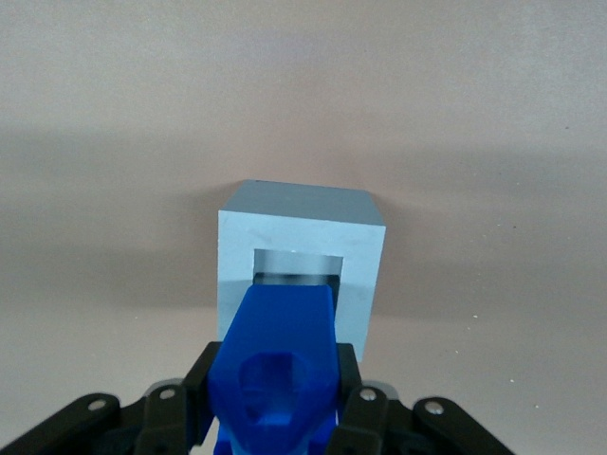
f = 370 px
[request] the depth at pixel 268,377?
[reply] Approx. 14.2 cm
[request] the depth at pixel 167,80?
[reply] Approx. 24.5 cm
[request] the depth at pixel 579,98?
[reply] Approx. 24.7 cm
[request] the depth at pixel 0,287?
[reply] Approx. 29.9 cm
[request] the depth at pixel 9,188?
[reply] Approx. 27.1 cm
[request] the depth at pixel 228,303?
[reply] Approx. 21.4 cm
